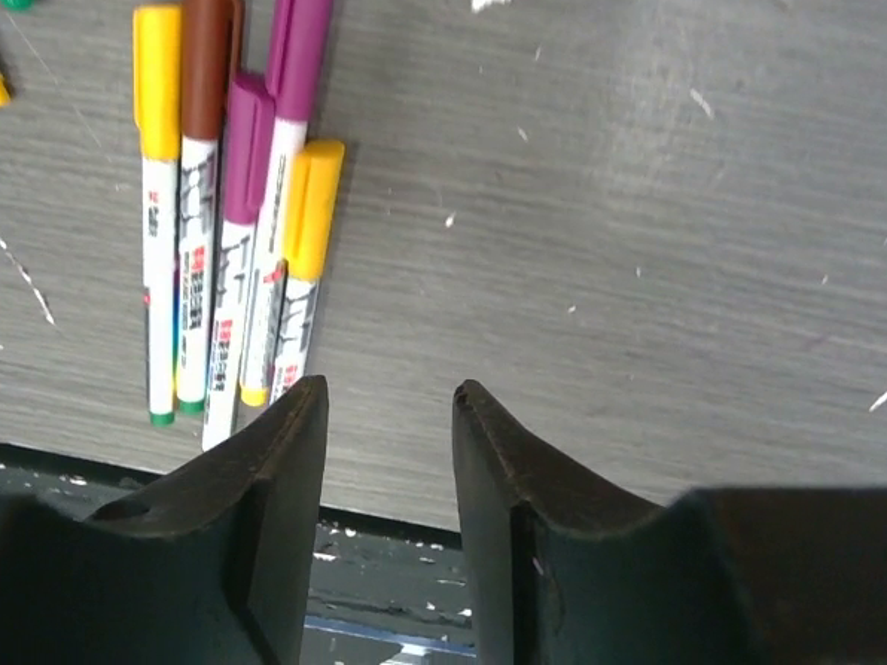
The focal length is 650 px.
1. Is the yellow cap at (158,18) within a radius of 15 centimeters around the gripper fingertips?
Yes
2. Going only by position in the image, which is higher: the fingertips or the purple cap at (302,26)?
The purple cap at (302,26)
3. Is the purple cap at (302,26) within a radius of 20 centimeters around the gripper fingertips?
Yes
